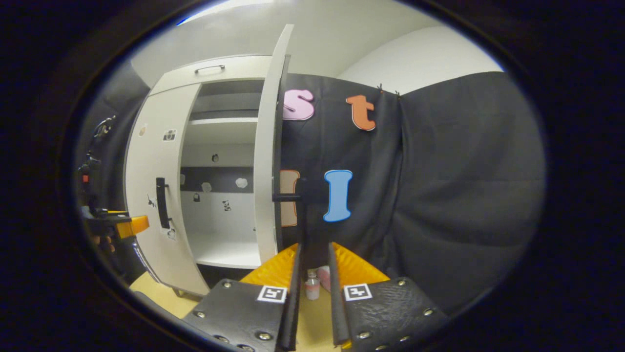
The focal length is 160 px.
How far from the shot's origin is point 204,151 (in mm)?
442

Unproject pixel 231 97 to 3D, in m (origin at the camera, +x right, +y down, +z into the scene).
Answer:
(-0.252, -0.288, 0.368)

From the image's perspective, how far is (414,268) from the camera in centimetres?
54.1

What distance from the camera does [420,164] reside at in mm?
628

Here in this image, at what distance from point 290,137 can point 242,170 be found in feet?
0.799

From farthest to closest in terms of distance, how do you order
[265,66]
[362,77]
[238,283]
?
[362,77], [265,66], [238,283]

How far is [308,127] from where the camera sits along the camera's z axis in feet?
2.073

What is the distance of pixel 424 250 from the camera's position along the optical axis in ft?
1.719

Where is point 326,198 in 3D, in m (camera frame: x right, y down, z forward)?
(0.060, 0.094, 0.676)

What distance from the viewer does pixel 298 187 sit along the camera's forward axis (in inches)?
24.07

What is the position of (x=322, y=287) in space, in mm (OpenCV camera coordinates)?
(42, 529, 523)

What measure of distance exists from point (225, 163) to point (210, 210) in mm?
202

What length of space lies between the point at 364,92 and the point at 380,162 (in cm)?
46.0

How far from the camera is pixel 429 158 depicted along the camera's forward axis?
0.577 m

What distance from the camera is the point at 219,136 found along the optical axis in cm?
38.5

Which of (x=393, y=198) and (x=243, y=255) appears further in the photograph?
(x=393, y=198)

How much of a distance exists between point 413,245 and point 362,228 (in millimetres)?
298

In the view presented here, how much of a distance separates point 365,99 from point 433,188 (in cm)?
62.0

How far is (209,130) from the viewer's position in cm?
31.8

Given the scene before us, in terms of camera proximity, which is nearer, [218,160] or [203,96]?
[203,96]

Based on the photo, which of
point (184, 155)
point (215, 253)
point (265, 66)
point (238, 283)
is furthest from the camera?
point (184, 155)

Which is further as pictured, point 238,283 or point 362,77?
point 362,77

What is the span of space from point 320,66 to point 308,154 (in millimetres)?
1602
